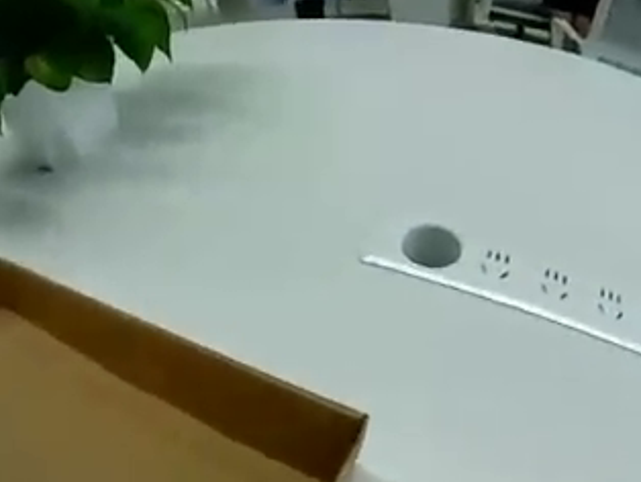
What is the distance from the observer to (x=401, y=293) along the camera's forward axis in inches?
10.45

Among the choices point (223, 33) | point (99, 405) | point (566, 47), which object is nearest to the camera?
point (99, 405)

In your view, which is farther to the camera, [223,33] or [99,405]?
[223,33]

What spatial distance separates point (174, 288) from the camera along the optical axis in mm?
289

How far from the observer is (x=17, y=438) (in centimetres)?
16.6

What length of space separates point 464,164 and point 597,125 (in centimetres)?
21.8

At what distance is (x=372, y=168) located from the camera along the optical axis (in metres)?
0.370

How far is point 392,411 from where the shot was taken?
207 mm

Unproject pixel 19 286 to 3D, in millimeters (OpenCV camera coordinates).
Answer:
(-213, 23, 253)

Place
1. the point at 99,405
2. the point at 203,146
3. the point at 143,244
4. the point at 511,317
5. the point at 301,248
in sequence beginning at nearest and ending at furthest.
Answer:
1. the point at 99,405
2. the point at 511,317
3. the point at 301,248
4. the point at 143,244
5. the point at 203,146

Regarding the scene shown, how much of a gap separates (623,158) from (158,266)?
1.508 feet

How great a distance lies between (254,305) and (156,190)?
0.188 metres

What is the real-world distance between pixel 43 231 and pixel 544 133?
520 mm

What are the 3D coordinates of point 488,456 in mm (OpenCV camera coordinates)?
(86, 102, 183)

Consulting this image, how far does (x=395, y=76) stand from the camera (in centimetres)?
53.0

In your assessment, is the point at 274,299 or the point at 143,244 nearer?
the point at 274,299

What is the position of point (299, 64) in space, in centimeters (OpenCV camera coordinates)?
(-2.6, -26.2, 59.8)

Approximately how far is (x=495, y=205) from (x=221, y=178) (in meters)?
0.236

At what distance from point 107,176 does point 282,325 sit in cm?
30.1

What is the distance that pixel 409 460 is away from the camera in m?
0.187

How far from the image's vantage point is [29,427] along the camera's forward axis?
174mm

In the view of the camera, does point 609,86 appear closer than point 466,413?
No

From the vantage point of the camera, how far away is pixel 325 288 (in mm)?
273
